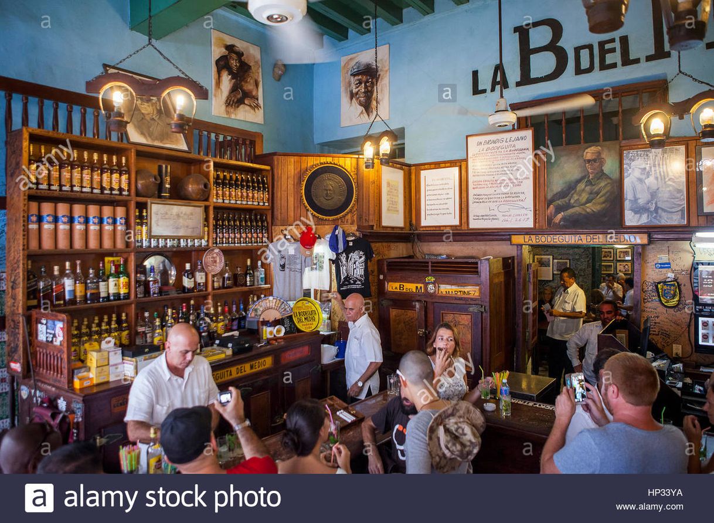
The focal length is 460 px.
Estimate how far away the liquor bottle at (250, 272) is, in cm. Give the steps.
Endpoints: (249, 258), (250, 286)
True size ~ 35.3 cm
Apparent size = sqrt((250 - 249)**2 + (286 - 258)**2) = 28 px
Distance = focal length * true size / apparent size = 460 * 35.3 / 28 = 579.9 cm
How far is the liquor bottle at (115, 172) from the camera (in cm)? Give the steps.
Endpoints: (115, 154), (115, 194)
True size ~ 37.8 cm
Apparent size = 194 - 154 = 40 px
Distance = focal length * true size / apparent size = 460 * 37.8 / 40 = 434.7 cm
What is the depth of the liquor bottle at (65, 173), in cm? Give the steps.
Endpoints: (67, 150), (67, 191)
True size ~ 36.2 cm
Apparent size = 191 - 150 = 41 px
Distance = focal length * true size / apparent size = 460 * 36.2 / 41 = 406.1 cm
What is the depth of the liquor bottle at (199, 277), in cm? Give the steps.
Endpoints: (199, 259), (200, 291)
True size ~ 35.7 cm
Apparent size = sqrt((200 - 199)**2 + (291 - 259)**2) = 32 px
Distance = focal length * true size / apparent size = 460 * 35.7 / 32 = 513.2 cm
